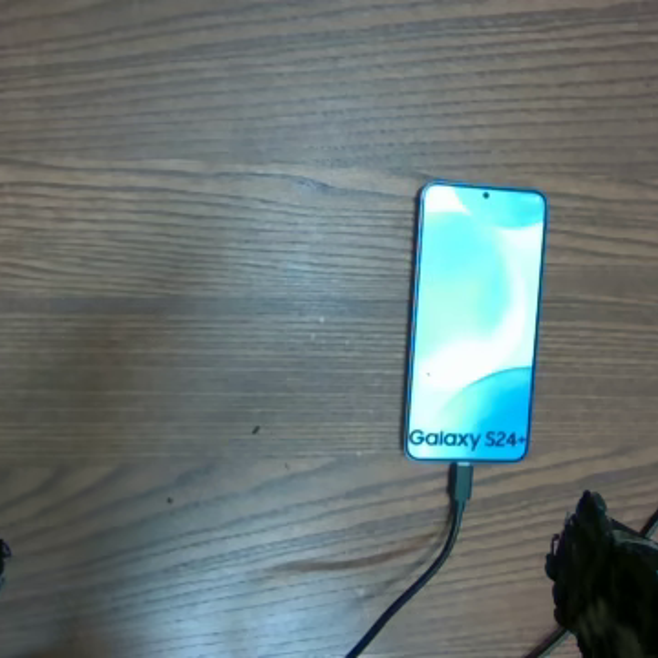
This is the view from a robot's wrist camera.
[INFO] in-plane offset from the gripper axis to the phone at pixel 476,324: right 107 mm; down 74 mm
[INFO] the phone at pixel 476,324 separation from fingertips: 269 mm
